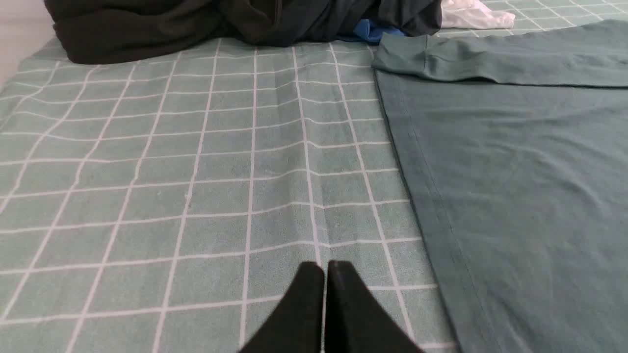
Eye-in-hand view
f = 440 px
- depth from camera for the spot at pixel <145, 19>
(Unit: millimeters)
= 534
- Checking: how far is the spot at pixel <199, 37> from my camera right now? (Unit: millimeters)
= 580
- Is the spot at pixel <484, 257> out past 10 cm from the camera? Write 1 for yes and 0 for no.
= 1
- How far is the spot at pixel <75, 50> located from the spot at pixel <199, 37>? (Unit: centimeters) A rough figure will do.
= 15
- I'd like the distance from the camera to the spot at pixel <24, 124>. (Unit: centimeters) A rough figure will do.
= 43
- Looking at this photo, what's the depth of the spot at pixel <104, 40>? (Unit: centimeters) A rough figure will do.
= 54
